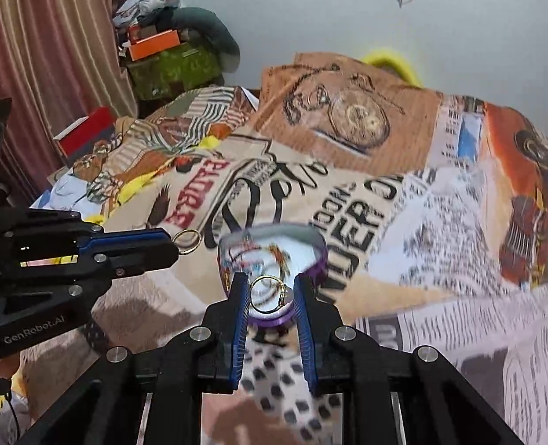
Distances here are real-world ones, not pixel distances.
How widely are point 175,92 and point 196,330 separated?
128.3 centimetres

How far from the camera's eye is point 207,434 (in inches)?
5.16

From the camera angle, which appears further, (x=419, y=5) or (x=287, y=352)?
(x=419, y=5)

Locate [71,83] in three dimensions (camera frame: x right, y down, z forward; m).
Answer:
(-1.253, -0.856, 1.163)

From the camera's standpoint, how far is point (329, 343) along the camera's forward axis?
0.08 meters

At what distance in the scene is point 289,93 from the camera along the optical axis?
1.667 ft

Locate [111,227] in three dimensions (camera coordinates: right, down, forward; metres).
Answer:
(-0.250, 0.010, 0.365)

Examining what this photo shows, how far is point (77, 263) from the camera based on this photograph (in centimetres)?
11.1

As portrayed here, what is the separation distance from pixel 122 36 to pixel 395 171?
1764 mm

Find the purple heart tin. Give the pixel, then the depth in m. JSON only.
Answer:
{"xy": [318, 261], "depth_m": 0.229}

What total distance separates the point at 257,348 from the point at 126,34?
1.83 meters

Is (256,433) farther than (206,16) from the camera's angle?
No

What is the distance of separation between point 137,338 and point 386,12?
1.41 meters

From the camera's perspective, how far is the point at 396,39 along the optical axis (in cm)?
95.5

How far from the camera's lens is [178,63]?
126.8cm

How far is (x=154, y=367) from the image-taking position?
0.07 metres

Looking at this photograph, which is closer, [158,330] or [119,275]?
[119,275]

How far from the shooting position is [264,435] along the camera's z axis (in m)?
0.13
